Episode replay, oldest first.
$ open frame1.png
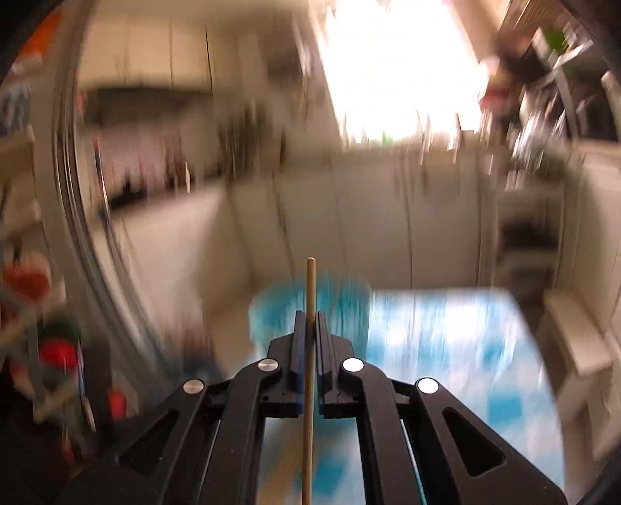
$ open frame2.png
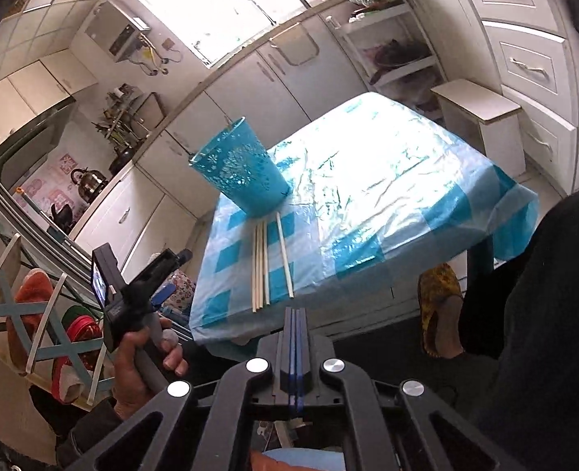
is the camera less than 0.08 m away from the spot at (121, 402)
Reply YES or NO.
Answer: NO
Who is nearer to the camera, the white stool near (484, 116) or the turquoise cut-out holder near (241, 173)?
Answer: The turquoise cut-out holder
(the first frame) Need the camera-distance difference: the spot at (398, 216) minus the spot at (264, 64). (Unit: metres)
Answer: -0.258 m
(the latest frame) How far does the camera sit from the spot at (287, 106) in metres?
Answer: 1.270 m
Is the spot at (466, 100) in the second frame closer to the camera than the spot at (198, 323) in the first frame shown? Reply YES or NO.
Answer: YES
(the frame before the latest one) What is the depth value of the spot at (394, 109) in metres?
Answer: 1.416 m
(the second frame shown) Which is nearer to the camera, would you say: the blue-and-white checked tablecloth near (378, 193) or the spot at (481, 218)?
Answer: The spot at (481, 218)
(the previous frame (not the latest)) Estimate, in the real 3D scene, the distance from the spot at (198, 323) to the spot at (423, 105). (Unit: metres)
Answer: 1.992 m
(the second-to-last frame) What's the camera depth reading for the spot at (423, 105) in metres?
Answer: 1.311 m
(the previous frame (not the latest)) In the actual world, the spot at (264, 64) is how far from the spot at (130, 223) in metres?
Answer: 1.570 m
